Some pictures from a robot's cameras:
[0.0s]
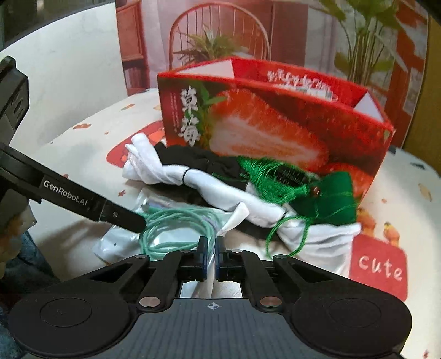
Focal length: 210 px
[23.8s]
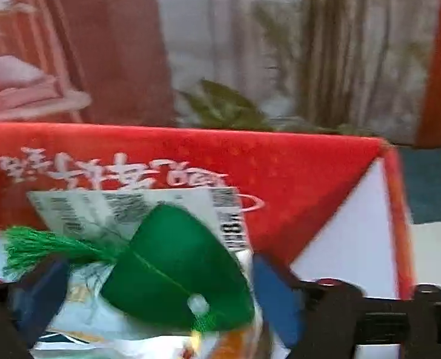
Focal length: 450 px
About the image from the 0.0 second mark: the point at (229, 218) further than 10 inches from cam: No
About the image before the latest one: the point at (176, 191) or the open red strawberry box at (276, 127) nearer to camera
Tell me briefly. Going with the open red strawberry box at (276, 127).
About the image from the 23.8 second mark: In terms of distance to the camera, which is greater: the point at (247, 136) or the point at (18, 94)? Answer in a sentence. My answer is the point at (18, 94).
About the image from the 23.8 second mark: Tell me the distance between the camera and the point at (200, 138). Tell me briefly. Somewhere near 8.3 inches.
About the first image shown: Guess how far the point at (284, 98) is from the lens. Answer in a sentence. The point at (284, 98) sits about 7.2 inches away.
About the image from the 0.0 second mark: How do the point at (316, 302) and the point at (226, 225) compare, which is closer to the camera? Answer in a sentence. I'd say the point at (316, 302).
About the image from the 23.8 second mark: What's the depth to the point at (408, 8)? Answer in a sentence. It's 15.3 inches away.
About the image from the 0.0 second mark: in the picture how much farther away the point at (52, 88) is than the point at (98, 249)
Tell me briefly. Looks like 22.8 inches.
